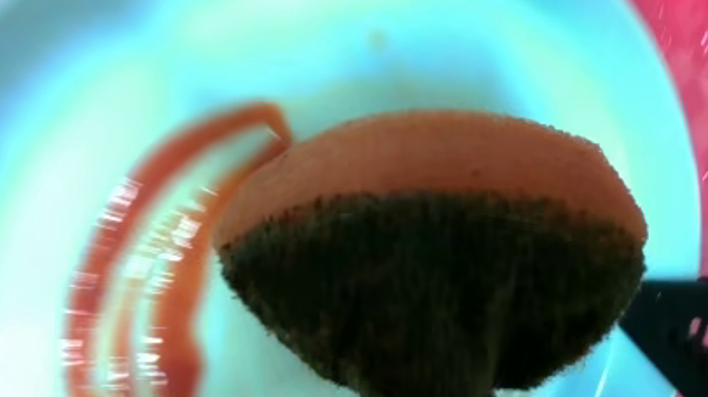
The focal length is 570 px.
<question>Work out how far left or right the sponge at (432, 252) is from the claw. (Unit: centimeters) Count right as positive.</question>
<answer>0.1</answer>
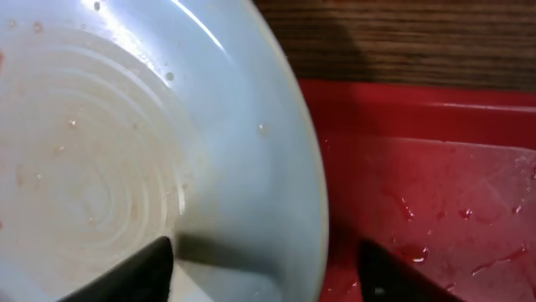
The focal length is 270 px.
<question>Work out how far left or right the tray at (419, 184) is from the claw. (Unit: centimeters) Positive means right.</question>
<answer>5.3</answer>
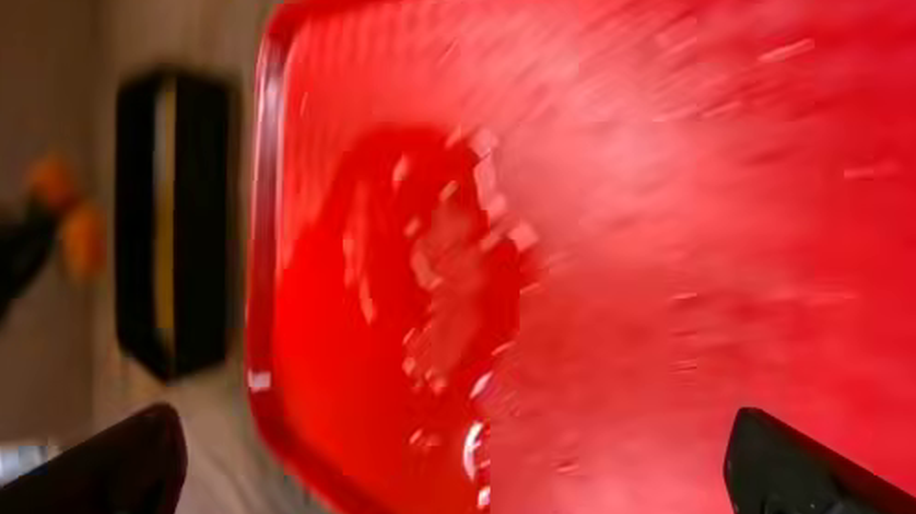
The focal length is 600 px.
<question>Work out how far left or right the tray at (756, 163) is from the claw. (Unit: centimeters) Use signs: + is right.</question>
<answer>9.2</answer>
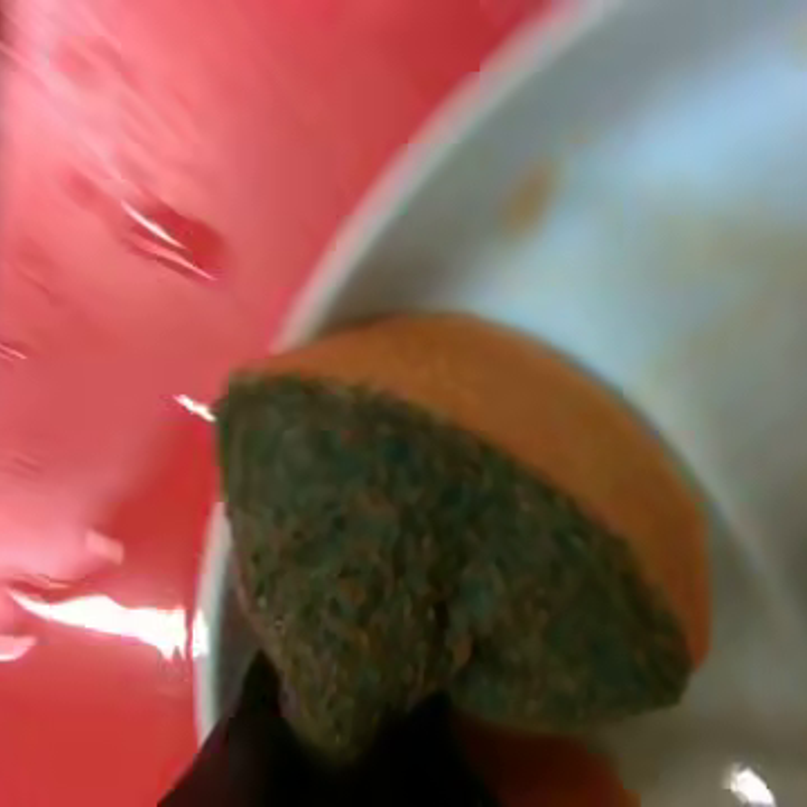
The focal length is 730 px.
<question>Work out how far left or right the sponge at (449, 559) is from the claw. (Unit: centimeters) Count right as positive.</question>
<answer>1.2</answer>
